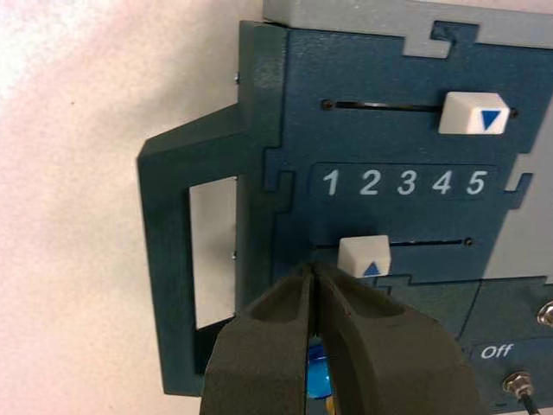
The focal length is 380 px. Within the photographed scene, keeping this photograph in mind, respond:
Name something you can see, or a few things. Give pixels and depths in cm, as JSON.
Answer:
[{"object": "bottom slider", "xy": [365, 257], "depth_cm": 13.9}]

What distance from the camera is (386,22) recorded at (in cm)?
11.3

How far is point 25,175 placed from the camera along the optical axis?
0.206 metres

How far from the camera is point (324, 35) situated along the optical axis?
112 millimetres

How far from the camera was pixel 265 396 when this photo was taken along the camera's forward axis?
6.9cm

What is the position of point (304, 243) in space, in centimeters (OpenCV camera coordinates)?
(1.1, 1.4, 14.6)

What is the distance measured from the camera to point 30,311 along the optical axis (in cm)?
24.8

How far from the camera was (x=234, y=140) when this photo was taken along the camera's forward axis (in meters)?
0.123

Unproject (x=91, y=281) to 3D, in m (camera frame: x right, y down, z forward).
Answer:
(-0.119, 0.048, 0.243)

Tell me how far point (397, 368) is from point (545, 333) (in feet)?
0.602

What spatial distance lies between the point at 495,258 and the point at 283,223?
10.2 cm

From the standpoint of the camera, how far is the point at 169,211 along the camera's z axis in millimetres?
132

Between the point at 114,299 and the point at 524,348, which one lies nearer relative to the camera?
the point at 524,348

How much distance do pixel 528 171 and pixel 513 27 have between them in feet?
0.190

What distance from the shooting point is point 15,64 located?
182 mm

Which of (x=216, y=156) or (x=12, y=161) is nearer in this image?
(x=216, y=156)

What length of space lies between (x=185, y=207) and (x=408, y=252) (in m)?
0.093

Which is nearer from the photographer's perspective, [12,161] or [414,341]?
[414,341]
